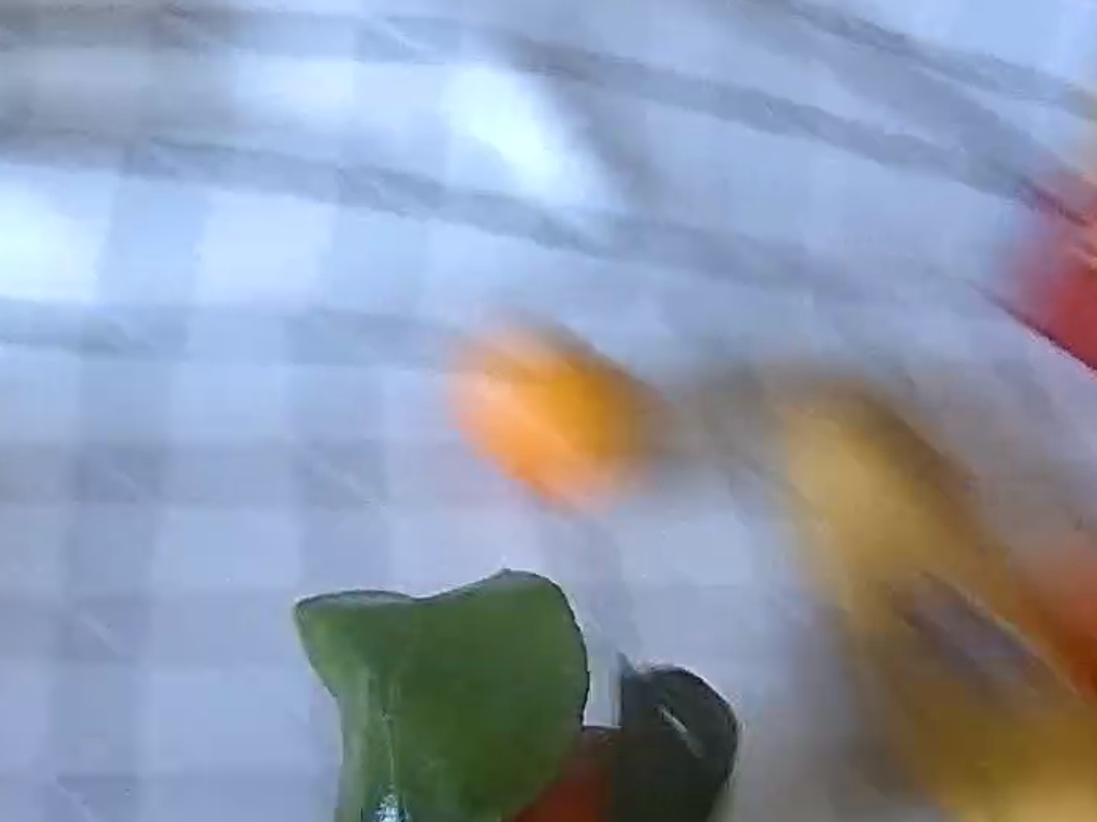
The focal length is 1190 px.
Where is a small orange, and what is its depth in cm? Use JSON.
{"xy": [539, 403], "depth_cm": 24.0}
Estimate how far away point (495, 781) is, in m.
0.130
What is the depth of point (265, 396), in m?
0.256
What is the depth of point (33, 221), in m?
0.228
